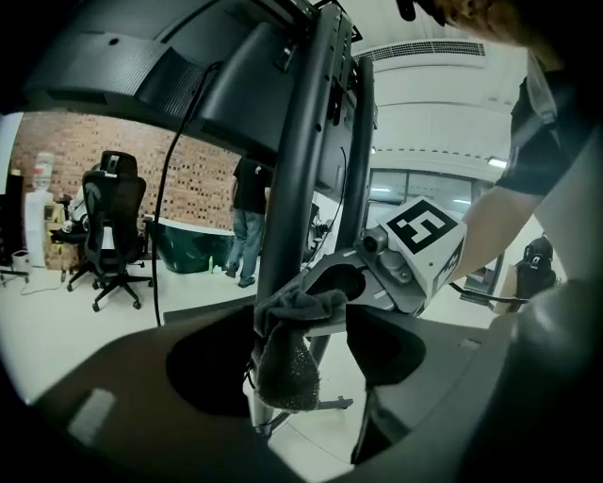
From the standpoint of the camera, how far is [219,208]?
223.3 centimetres

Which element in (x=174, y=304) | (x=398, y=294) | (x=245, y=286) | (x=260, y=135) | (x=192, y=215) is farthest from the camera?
(x=192, y=215)

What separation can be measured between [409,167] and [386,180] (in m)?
0.680

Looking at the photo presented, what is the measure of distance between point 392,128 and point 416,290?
10.960ft

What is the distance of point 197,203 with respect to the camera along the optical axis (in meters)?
1.947

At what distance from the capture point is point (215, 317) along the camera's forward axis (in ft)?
0.199

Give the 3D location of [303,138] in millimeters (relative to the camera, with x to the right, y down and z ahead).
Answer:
(4, -122, 151)

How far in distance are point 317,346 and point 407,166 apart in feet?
13.817

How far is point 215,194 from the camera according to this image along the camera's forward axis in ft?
6.993

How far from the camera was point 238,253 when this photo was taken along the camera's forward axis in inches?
70.98

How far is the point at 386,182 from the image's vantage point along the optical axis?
10.884 ft

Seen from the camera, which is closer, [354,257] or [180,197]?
[354,257]

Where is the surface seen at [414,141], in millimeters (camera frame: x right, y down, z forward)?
(2390, -2042, 2181)

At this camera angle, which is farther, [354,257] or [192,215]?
[192,215]

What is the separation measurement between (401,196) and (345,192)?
12.589ft

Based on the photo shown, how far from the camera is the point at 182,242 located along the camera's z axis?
4.687ft

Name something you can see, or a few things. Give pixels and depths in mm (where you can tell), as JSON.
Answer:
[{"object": "pole", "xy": [291, 188], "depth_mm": 157}, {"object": "cloth", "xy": [282, 364]}, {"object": "standing person", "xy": [246, 222]}]

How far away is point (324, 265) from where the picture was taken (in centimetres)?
16.7
